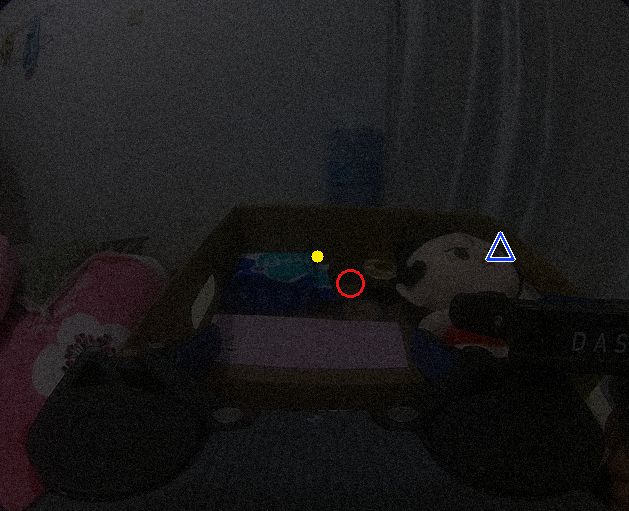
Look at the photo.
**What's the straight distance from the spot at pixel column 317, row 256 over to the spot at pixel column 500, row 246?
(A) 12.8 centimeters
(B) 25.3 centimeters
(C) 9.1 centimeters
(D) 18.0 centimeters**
B

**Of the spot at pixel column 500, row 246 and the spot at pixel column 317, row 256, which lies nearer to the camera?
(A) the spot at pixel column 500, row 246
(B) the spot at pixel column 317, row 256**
A

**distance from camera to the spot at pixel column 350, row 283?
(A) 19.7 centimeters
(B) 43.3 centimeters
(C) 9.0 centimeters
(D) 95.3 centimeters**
B

